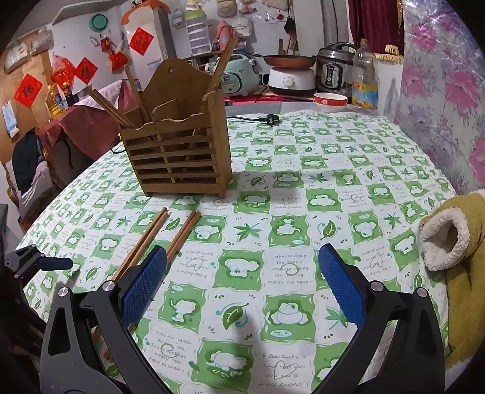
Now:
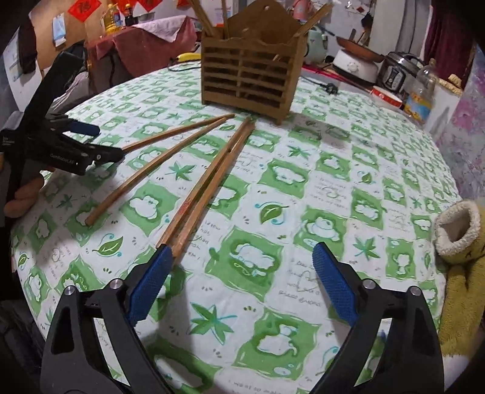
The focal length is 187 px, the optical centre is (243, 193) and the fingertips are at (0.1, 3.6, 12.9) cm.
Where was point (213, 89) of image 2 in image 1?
[149, 180]
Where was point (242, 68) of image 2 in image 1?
[166, 153]
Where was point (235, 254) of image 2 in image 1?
[211, 362]
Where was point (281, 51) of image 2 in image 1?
[196, 124]
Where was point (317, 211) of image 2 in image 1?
[279, 298]
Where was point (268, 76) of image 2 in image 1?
[194, 155]
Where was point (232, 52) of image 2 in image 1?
[151, 138]
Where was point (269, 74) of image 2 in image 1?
[193, 152]
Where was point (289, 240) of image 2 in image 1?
[256, 338]
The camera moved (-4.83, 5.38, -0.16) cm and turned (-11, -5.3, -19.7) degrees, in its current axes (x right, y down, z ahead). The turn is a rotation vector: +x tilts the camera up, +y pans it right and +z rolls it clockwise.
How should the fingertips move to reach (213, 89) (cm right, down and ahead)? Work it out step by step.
Same point in image 1: (149, 180)
Lens distortion: too large to triangulate
Estimated depth ≈ 26.5 cm
Right of the camera ≈ -4.8 cm
Down from the camera ≈ -16.8 cm
From the fingertips = (right, down, depth) - fingertips = (-4.8, -16.8, 26.5) - (0.1, 3.6, 12.9) = (-4.9, -20.4, 13.6) cm
Is that point where the fingertips would close? no
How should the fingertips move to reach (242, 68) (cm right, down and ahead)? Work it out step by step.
Same point in image 1: (166, 153)
Lens distortion: too large to triangulate
Estimated depth ≈ 21.7 cm
Right of the camera ≈ -0.1 cm
Down from the camera ≈ -17.5 cm
From the fingertips = (right, down, depth) - fingertips = (-0.1, -17.5, 21.7) - (0.1, 3.6, 12.9) = (-0.2, -21.1, 8.8) cm
Is that point where the fingertips would close? no
